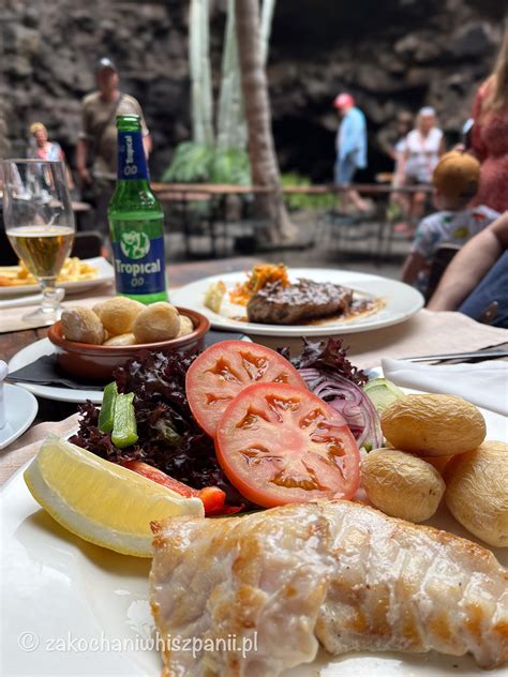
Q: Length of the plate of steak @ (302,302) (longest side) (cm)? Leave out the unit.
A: 28.8
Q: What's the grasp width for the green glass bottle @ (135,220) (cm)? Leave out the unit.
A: 5.7
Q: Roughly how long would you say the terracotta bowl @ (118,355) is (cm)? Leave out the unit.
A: 13.7
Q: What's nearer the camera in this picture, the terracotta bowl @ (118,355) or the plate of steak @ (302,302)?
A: terracotta bowl
